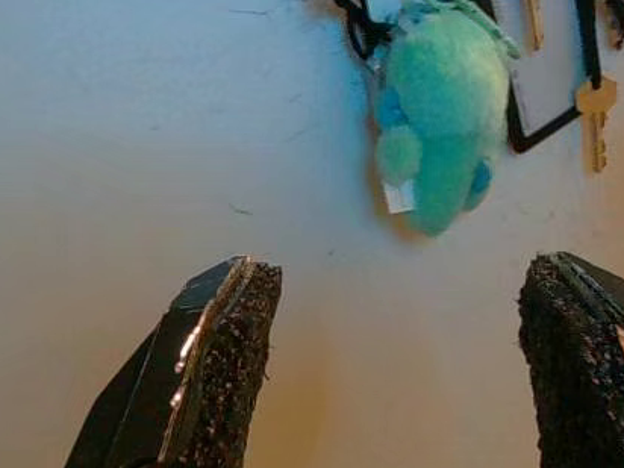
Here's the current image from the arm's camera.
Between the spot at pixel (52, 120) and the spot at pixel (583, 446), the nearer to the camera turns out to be the spot at pixel (583, 446).
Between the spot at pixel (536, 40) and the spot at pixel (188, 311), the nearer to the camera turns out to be the spot at pixel (188, 311).
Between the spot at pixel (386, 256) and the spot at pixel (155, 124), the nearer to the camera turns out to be the spot at pixel (155, 124).
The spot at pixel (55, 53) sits 0.231 m from the camera.
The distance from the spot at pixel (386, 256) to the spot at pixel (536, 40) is 0.130 m.
